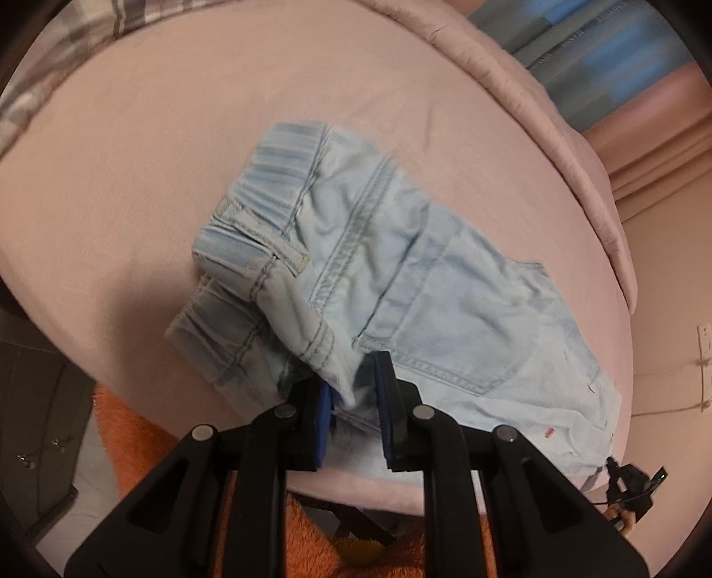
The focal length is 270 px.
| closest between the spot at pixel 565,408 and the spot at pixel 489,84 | the spot at pixel 565,408 |
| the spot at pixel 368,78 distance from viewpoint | 232 millimetres |
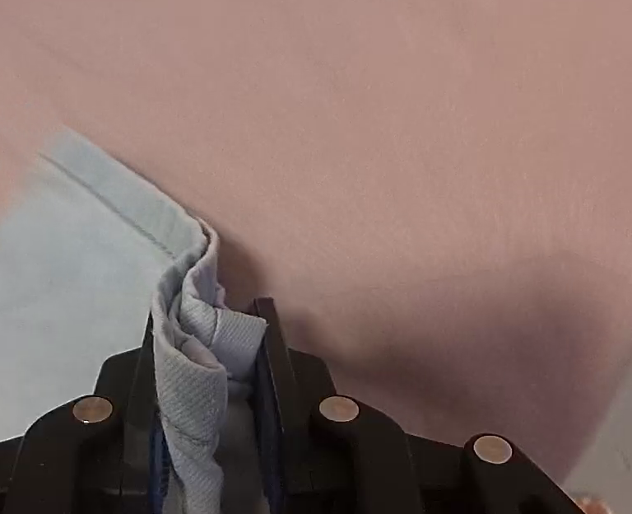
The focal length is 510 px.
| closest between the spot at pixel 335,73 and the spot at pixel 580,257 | the spot at pixel 580,257 |
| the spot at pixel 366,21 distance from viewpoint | 169 millimetres |
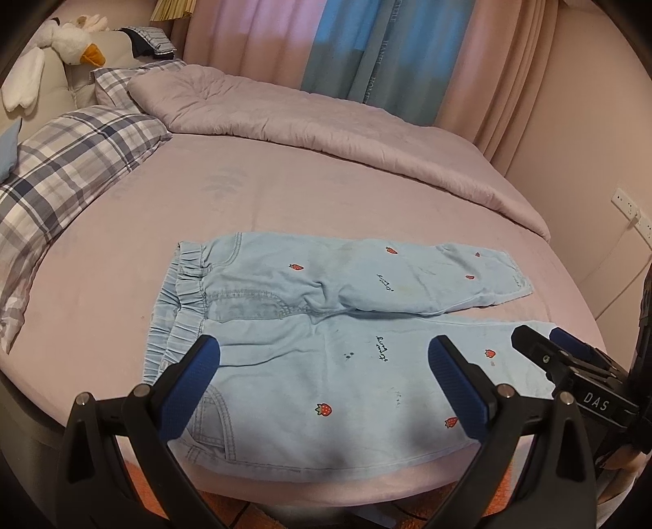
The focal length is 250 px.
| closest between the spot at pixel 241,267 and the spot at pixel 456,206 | the spot at pixel 241,267 |
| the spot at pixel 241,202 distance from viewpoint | 405 millimetres |
